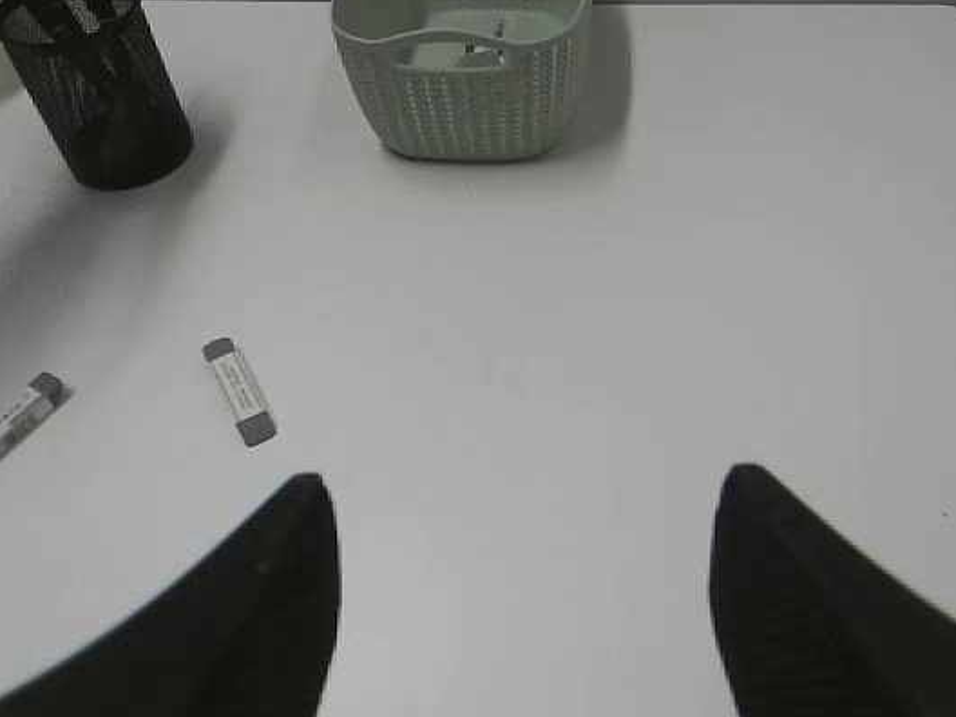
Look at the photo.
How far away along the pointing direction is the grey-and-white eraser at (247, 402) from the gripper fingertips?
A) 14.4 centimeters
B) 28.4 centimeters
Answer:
B)
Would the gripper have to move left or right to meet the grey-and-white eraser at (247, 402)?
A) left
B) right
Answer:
A)
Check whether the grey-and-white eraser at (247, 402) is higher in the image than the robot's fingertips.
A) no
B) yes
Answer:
B)
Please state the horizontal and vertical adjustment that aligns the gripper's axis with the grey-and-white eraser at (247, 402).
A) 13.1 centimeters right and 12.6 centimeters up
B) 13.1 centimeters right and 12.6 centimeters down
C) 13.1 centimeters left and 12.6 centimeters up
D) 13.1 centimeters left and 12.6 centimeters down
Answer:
D)
